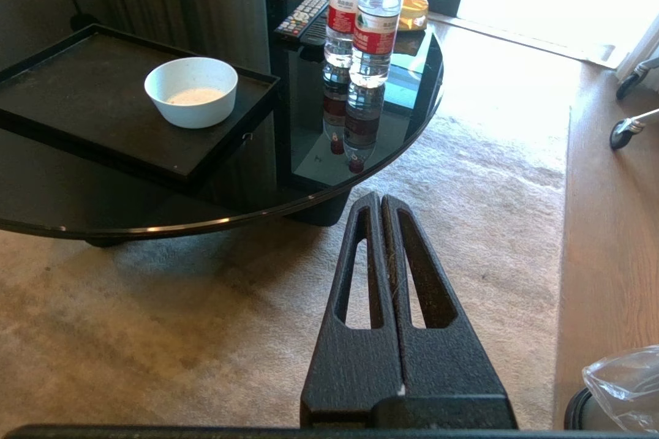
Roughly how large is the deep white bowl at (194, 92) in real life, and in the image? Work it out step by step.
Real size ≈ 11.9 cm
Edges: (146, 92), (235, 92)
Size in the image = 235 − 146 = 89 px
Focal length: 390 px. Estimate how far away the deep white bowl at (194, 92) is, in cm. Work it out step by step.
Depth = focal length × real size ÷ size in the image = 390 × 11.9 ÷ 89 = 52.1 cm
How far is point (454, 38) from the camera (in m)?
1.77
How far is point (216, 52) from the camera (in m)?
0.67
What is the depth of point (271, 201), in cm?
46.2
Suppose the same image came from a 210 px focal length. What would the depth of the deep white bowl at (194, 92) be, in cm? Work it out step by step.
Depth = focal length × real size ÷ size in the image = 210 × 11.9 ÷ 89 = 28.1 cm
